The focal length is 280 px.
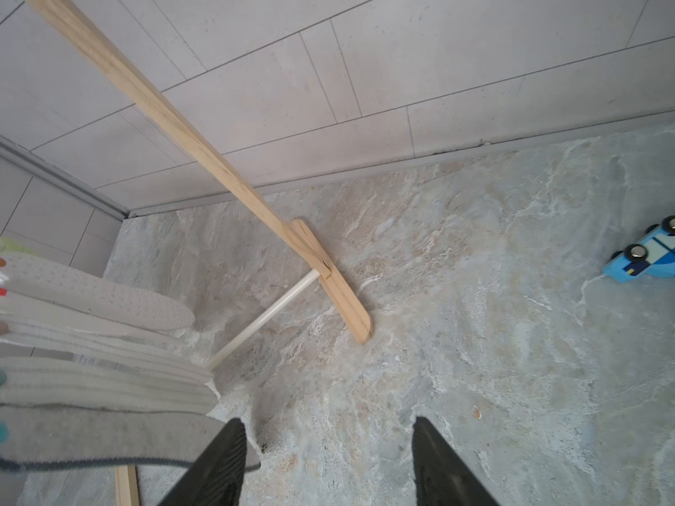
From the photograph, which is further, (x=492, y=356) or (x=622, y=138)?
(x=622, y=138)

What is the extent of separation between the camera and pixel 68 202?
631 mm

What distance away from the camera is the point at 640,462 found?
0.803ft

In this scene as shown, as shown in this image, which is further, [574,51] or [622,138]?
[622,138]

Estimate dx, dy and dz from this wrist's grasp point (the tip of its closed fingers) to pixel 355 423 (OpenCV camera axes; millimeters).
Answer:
(26, 136, 241)

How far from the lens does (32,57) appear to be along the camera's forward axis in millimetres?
372

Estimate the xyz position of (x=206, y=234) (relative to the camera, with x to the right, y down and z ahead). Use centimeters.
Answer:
(-26.8, -3.4, 56.7)

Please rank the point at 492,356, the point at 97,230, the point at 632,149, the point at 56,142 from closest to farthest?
1. the point at 492,356
2. the point at 632,149
3. the point at 56,142
4. the point at 97,230

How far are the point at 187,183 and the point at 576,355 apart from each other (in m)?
0.671

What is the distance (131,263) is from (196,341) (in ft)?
0.984

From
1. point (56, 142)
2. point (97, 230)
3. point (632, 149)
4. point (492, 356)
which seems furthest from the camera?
point (97, 230)

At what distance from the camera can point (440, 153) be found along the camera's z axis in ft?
1.453

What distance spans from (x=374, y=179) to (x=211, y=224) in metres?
0.339

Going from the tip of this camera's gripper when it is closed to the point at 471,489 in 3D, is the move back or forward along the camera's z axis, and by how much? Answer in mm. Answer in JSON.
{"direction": "back", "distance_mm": 30}

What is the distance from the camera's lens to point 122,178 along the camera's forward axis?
602 millimetres

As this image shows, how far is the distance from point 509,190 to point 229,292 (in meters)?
0.446

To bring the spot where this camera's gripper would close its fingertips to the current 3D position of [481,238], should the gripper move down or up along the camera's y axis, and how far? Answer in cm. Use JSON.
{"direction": "up", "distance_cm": 7.1}

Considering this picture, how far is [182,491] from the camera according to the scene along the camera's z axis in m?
0.059

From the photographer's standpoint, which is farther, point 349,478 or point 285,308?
point 285,308

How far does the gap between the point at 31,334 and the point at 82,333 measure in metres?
0.034

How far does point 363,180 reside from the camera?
1.532ft

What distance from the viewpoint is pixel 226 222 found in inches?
21.92

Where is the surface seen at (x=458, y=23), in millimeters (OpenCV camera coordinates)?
(120, -213, 303)

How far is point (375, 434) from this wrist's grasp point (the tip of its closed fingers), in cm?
27.4

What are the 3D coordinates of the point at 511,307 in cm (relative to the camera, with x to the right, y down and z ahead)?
(19.3, 5.8, 32.4)

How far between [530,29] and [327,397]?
0.435 metres

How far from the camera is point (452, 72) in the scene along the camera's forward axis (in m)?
0.345
